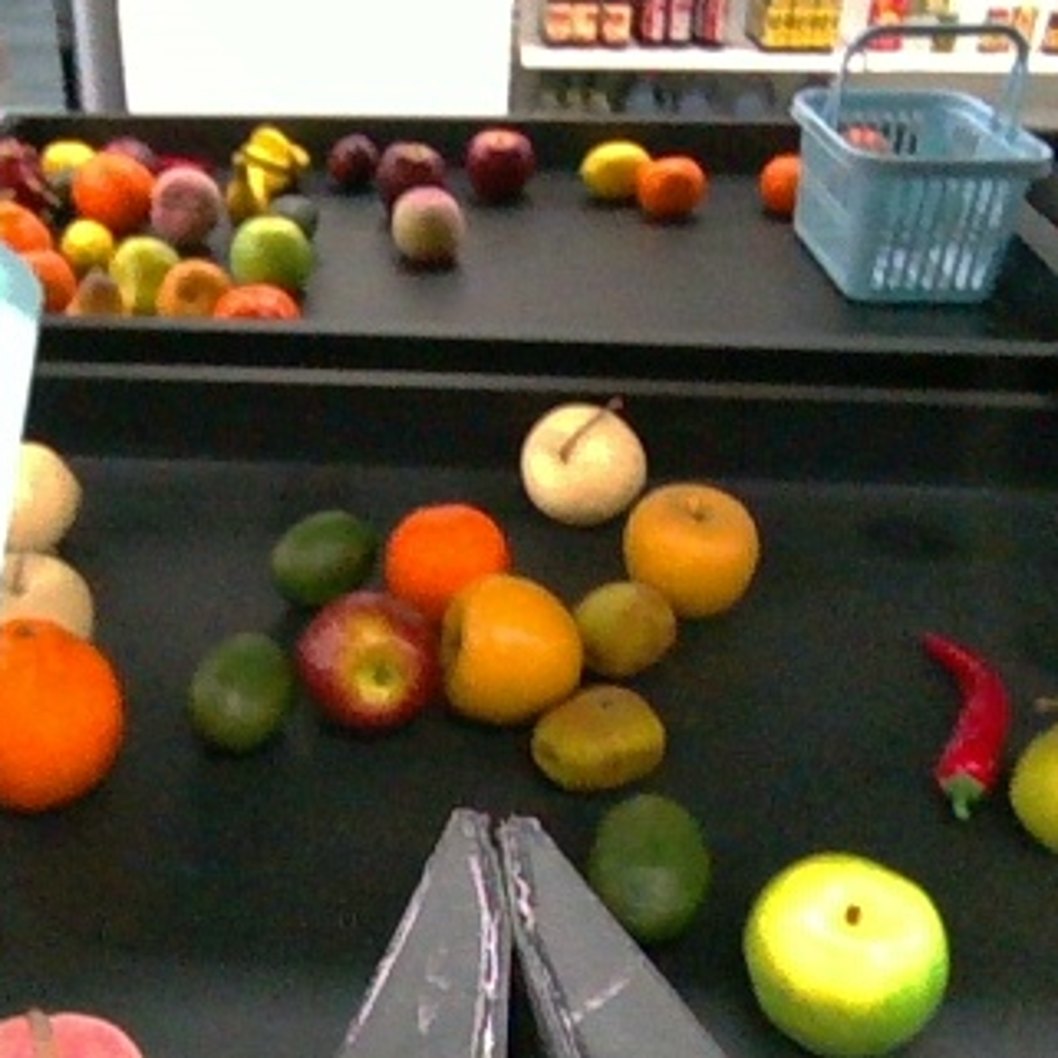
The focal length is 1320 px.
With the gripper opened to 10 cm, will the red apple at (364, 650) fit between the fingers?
Yep.
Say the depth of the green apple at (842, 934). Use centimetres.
It's roughly 55.7 cm from the lens.
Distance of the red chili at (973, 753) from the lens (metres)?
I'd estimate 0.728 m.
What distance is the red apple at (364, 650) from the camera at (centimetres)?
Around 74.2 cm.
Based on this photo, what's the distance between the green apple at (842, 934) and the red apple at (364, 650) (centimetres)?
About 29.7 cm apart.
